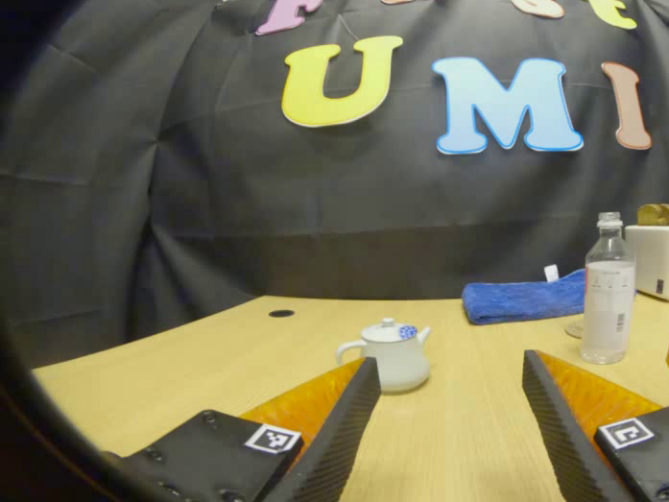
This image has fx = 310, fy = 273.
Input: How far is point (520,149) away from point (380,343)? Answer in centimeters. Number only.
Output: 62.5
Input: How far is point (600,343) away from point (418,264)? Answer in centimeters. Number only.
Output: 48.9
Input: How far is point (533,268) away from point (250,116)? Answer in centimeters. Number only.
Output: 92.8
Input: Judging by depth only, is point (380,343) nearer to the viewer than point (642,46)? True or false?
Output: True.
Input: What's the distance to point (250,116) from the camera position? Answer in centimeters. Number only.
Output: 83.6
